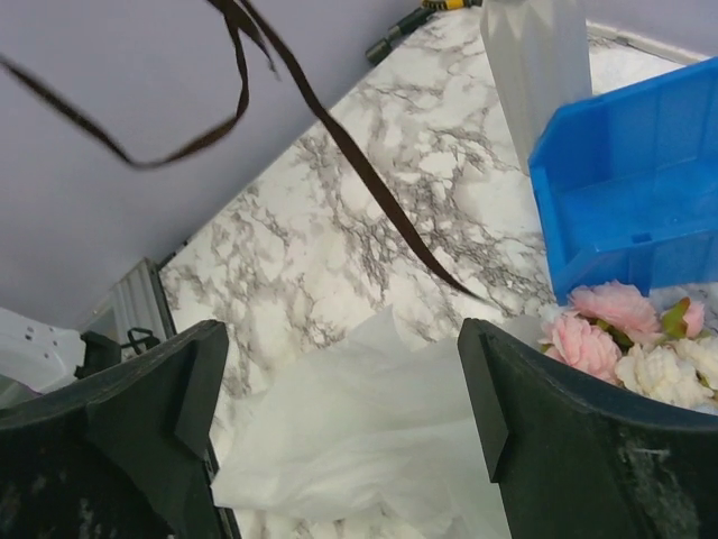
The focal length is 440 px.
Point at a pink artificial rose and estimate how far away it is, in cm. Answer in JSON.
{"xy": [693, 317], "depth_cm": 32.5}
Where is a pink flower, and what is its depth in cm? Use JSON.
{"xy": [614, 302], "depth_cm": 35.0}
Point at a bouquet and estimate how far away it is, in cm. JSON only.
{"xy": [611, 336], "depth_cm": 36.1}
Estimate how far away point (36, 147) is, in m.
0.627
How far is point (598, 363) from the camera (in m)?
0.323
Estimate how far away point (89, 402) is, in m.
0.079
